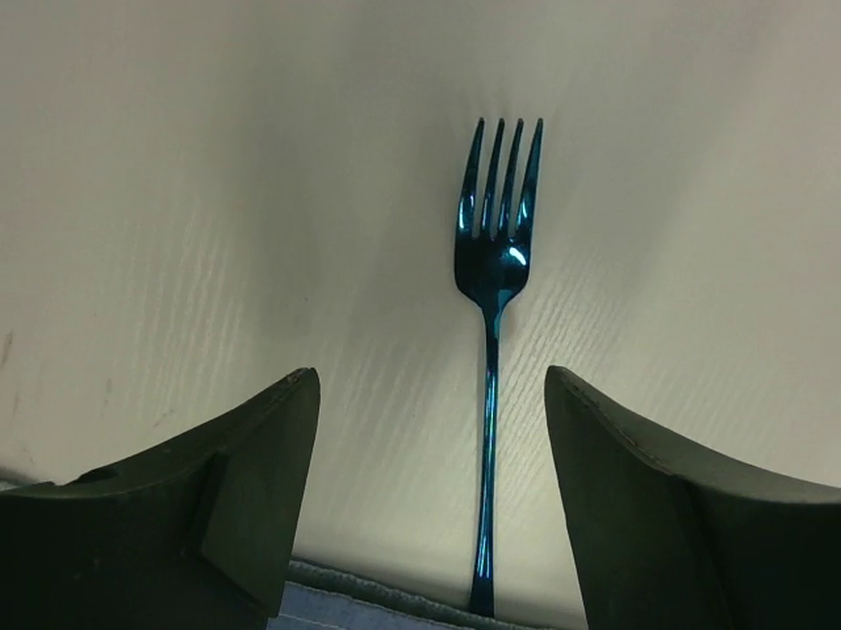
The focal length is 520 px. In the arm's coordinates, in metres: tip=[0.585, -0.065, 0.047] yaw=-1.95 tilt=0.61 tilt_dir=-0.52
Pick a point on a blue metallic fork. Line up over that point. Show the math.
Blue metallic fork: at (493, 328)
Where the gripper would land: (424, 357)
Gap right in the image ≈ 0.022 m
Gap up in the image ≈ 0.010 m
Image right, in the arm's axes = (cos(yaw), sin(yaw)) = (cos(-1.95), sin(-1.95)) = (-0.370, -0.929)
Image up, in the arm's axes = (-sin(yaw), cos(yaw)) = (0.929, -0.370)
Move = gap right × image right + gap up × image up = 0.022 × (-0.370, -0.929) + 0.010 × (0.929, -0.370) = (0.001, -0.024) m
New position = tip + move = (0.585, -0.065) + (0.001, -0.024) = (0.586, -0.089) m
Distance to move = √(0.001² + (-0.024)²) = 0.024 m
Lined up to begin with (within 0.02 m)? 0.024 ≥ 0.02, so no
